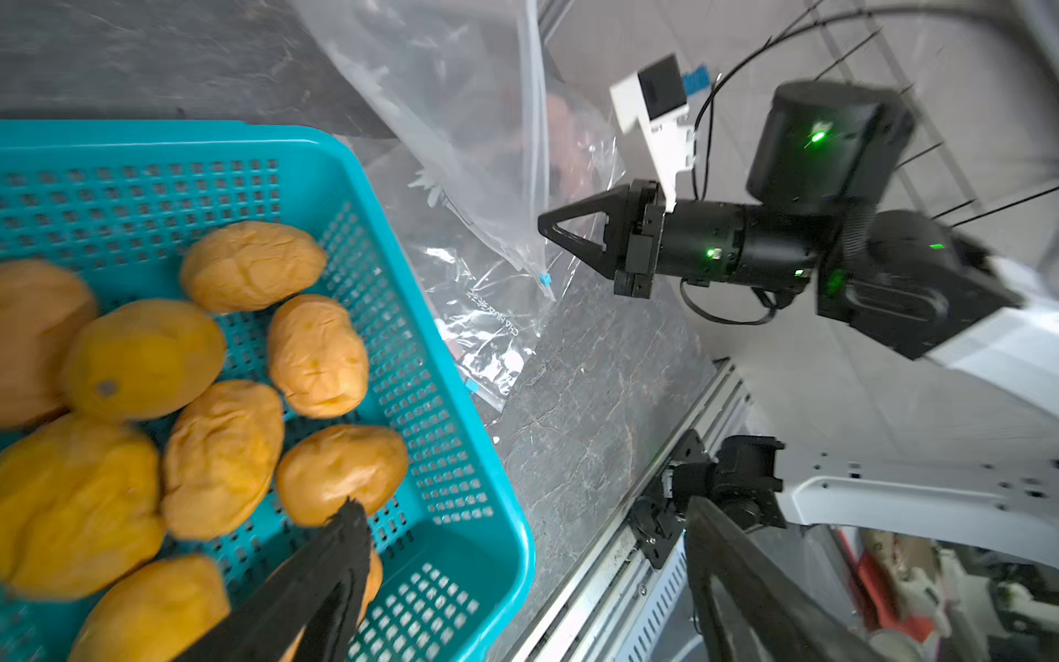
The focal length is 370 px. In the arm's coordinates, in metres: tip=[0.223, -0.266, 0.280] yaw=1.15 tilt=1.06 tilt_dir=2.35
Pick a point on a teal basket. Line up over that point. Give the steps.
Teal basket: at (112, 191)
Where the gripper would land: (342, 523)
Gap right in the image: about -0.180 m
Gap up in the image: about 0.169 m
Image right, in the arm's axes = (cos(yaw), sin(yaw)) = (cos(1.15), sin(1.15)) = (0.408, 0.913)
Image up, in the arm's axes = (-sin(yaw), cos(yaw)) = (-0.913, 0.408)
Move = gap right * image right + gap up * image up = -0.180 * (0.408, 0.913) + 0.169 * (-0.913, 0.408) = (-0.228, -0.095) m
Goal = tip + move = (0.223, -0.266) + (-0.228, -0.095) = (-0.005, -0.361) m
Length of the move = sqrt((-0.228)^2 + (-0.095)^2) = 0.247 m
Lined up to begin with (within 0.02 m)? 0.247 >= 0.02, so no
